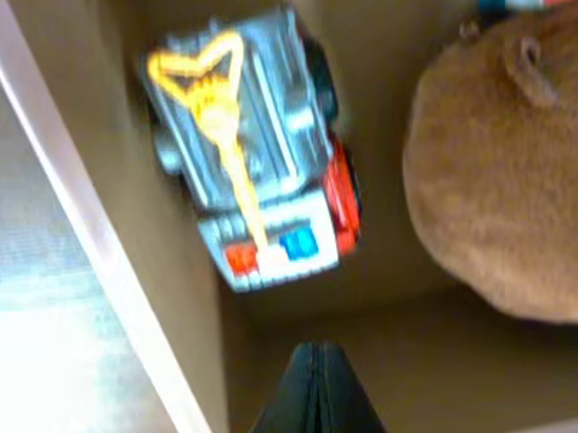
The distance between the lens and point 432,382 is 0.18 m.
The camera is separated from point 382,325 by 0.22 m.
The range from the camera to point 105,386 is 0.27 m.
